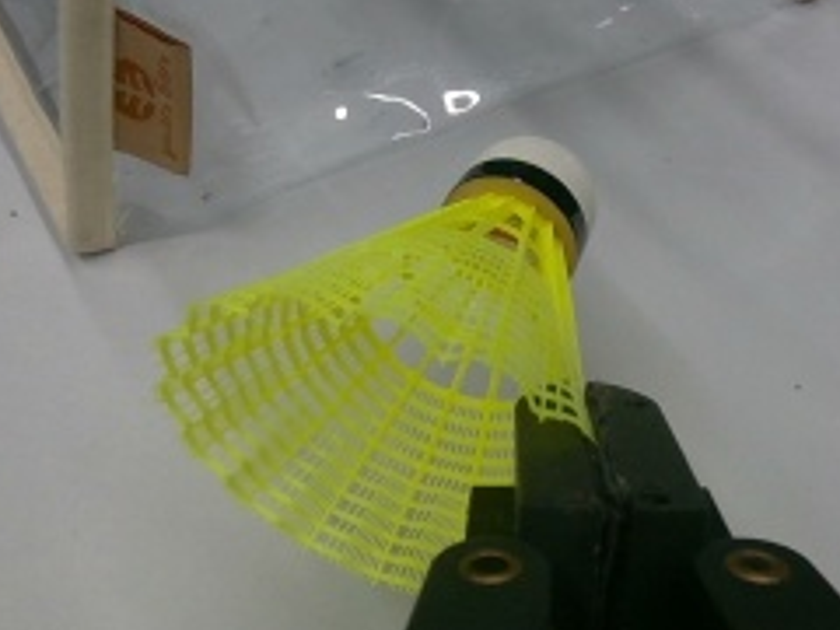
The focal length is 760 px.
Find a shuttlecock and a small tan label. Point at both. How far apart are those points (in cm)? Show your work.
Shuttlecock: at (351, 372), depth ~ 11.3 cm
Small tan label: at (155, 57), depth ~ 15.8 cm
Gap across the image ~ 8.5 cm
Depth gap = 15.8 - 11.3 = 4.5 cm
Total distance = sqrt(gap across the image**2 + depth gap**2) = sqrt(8.5**2 + 4.5**2) = 9.6 cm
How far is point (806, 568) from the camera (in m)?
0.07
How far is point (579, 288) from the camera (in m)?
0.19
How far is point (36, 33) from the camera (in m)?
0.23
